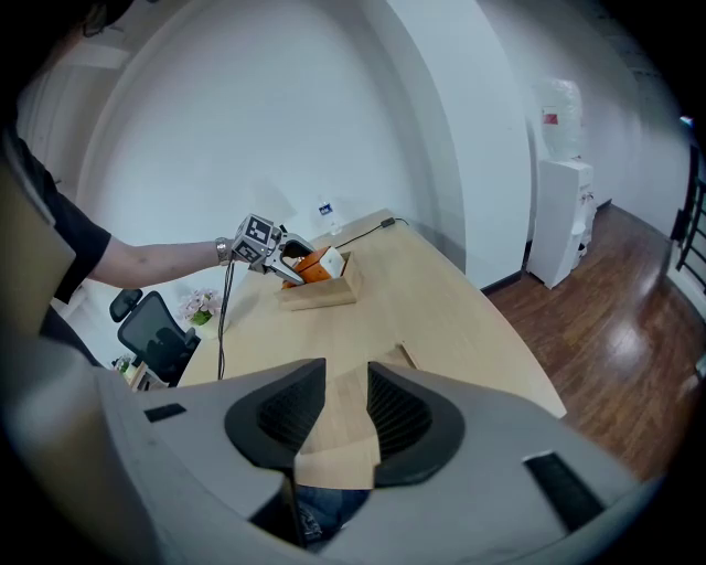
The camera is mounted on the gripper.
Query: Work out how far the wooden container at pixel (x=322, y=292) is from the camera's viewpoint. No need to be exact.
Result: 40 centimeters
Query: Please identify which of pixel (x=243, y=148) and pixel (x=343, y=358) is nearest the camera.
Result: Pixel (x=343, y=358)
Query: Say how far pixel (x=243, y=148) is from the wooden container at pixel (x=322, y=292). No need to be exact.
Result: 91 centimeters
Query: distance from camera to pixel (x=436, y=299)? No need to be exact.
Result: 32 centimeters
